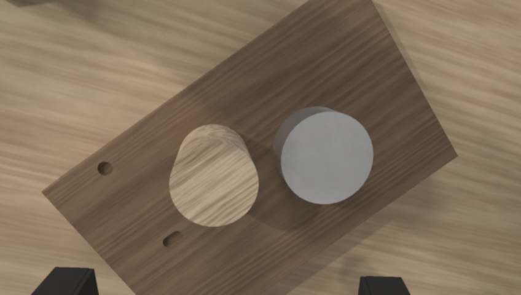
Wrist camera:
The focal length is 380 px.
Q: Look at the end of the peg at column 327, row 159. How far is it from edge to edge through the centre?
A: Around 4.8 centimeters
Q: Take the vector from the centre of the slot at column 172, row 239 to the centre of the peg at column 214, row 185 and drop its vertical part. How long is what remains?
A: Around 5.2 centimeters
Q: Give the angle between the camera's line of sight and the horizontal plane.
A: Around 76 deg
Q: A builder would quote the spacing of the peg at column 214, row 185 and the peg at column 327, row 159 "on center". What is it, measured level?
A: Around 5.7 centimeters
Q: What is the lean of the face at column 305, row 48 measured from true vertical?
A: Around 90 deg
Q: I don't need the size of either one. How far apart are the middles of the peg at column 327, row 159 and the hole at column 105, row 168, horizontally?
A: Around 11.4 centimeters
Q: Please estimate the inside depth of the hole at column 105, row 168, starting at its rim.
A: Around 0.3 centimeters
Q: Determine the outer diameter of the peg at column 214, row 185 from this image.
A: Around 3.8 centimeters
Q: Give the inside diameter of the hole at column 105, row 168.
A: Around 0.8 centimeters
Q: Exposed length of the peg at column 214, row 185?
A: Around 4.8 centimeters
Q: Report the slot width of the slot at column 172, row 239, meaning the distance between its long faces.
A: Around 0.7 centimeters
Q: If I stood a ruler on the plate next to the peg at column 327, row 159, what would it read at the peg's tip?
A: Around 2.5 centimeters
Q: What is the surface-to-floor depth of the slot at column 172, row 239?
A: Around 0.3 centimeters
